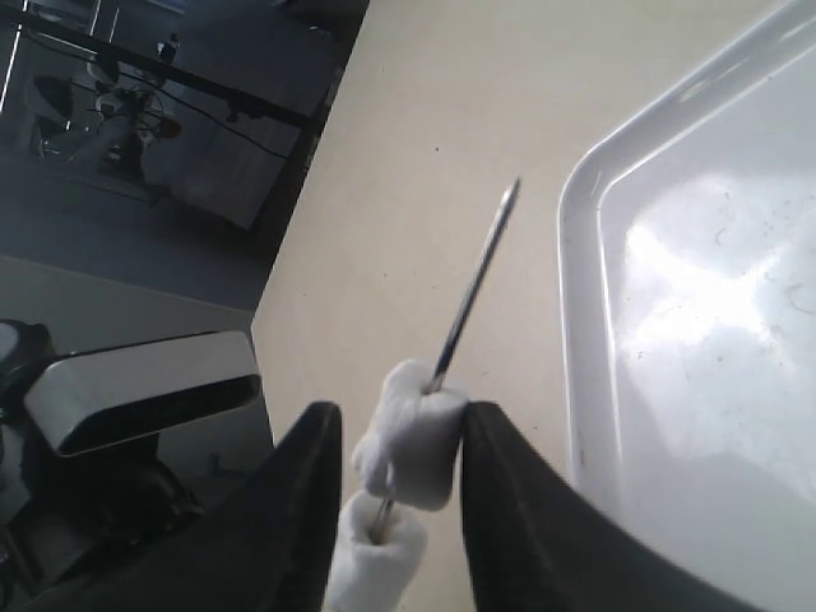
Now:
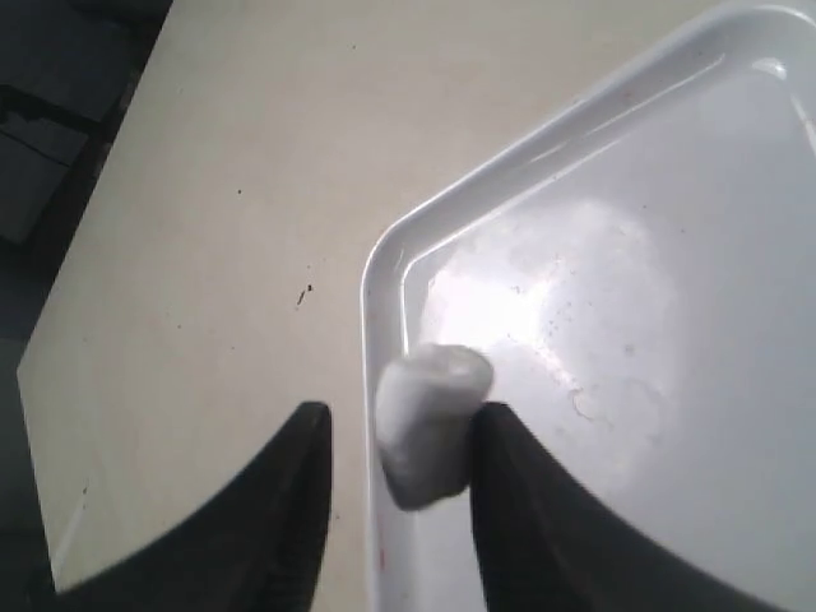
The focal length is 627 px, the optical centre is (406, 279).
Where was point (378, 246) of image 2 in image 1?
[574, 173]
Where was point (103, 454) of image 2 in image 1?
[321, 389]
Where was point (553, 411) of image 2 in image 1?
[767, 309]
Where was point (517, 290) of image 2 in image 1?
[726, 195]
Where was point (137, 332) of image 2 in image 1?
[347, 284]
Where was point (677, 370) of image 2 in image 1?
out of view
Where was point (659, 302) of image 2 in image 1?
out of view
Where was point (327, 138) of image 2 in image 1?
[522, 84]
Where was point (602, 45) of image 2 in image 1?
out of view
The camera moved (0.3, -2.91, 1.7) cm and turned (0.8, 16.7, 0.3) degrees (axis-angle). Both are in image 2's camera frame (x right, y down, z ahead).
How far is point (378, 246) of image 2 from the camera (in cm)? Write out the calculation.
Match in image 1: (574, 173)
Lens distortion: small
Without the rotation = (574, 173) rotated by (-0.8, -16.7, -0.3) degrees = (387, 185)
Parallax in y = 185 - 246 = -61 px
Pixels from centre = 185 - 279 = -94 px
Depth = (focal length * move down - pixels from centre * move ahead) / parallax = (627 * (-2.91) - (-94) * 1.7) / (-61) = (-1824.57 - (-159.8)) / (-61) = -1664.77 / (-61) = 27.3 cm
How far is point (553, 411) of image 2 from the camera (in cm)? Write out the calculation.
Match in image 1: (767, 309)
Lens distortion: small
Without the rotation = (767, 309) rotated by (-0.8, -16.7, -0.3) degrees = (554, 313)
Parallax in y = 313 - 411 = -98 px
Pixels from centre = 313 - 279 = 34 px
Depth = (focal length * move down - pixels from centre * move ahead) / parallax = (627 * (-2.91) - 34 * 1.7) / (-98) = (-1824.57 - 57.8) / (-98) = -1882.37 / (-98) = 19.2 cm
